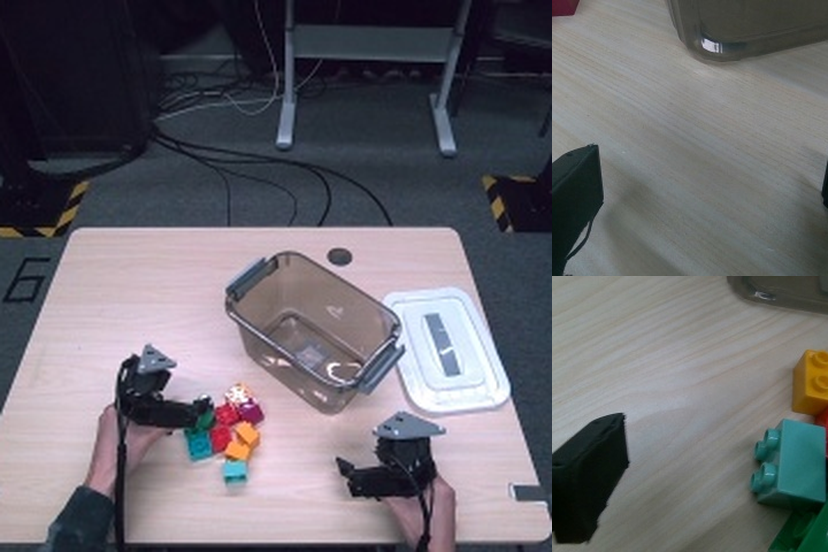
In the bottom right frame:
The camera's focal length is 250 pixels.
[request] How far away from the viewer does the teal brick near 792,462 sit? Answer in centimeters. Roughly is fine. Reply in plain English.
[reply] The teal brick near 792,462 sits 10 cm from the camera.
[request] Check the length of the teal brick near 792,462. Answer in centimeters. Roughly is fine. Reply in plain English.
[reply] The actual length of the teal brick near 792,462 is close to 4 cm.
[request] Tell me the width of the teal brick near 792,462 in the real world. Answer in centimeters. Roughly is fine. Reply in plain English.
[reply] The physical width of the teal brick near 792,462 comes out to 3 cm.
